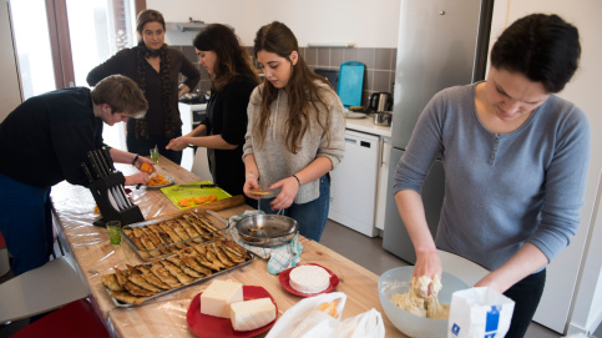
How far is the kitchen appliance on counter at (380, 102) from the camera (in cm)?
349.0
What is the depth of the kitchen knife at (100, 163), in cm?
157.6
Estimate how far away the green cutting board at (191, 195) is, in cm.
196.5
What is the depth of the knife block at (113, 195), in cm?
155.7
